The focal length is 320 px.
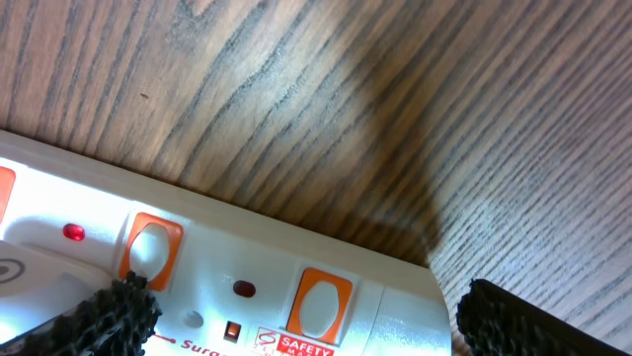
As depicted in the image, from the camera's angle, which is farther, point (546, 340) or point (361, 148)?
point (361, 148)

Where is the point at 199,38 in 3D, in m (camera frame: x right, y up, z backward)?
(-0.034, 0.042, -0.097)

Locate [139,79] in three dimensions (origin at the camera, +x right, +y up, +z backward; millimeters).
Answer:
(-56, 31, -103)

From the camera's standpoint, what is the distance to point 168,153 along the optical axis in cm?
11.0

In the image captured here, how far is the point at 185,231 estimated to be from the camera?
9.5 centimetres

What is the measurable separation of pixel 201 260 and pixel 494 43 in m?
0.105

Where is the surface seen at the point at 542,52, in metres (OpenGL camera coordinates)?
(0.064, 0.034, -0.089)

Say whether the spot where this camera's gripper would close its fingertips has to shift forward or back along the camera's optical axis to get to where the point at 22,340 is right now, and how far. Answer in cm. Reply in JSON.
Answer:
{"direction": "back", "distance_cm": 3.7}

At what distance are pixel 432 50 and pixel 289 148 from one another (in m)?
0.052

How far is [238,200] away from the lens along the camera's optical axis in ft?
0.371

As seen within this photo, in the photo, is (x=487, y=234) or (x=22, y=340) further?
(x=487, y=234)

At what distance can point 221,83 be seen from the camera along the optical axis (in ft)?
0.331

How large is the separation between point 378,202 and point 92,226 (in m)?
0.090

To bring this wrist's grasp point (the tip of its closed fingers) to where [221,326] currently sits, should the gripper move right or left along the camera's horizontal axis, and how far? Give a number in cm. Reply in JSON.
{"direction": "left", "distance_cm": 2.8}

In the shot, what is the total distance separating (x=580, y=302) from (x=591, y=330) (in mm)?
14

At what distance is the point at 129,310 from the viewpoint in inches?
3.19

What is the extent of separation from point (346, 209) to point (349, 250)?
0.014 m

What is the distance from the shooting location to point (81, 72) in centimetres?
10.5

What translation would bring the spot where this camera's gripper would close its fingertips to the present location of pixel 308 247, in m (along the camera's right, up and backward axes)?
(-0.001, 0.013, -0.006)

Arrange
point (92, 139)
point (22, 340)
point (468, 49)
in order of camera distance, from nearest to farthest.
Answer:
point (22, 340)
point (468, 49)
point (92, 139)

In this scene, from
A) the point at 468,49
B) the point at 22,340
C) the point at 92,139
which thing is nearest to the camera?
the point at 22,340

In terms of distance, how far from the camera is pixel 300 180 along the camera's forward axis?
10.8 cm

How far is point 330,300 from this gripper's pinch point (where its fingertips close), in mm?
6

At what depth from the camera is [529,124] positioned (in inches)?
3.74

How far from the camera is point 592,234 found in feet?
0.341

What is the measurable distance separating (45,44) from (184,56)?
47 millimetres

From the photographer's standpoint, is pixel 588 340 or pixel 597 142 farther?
pixel 597 142
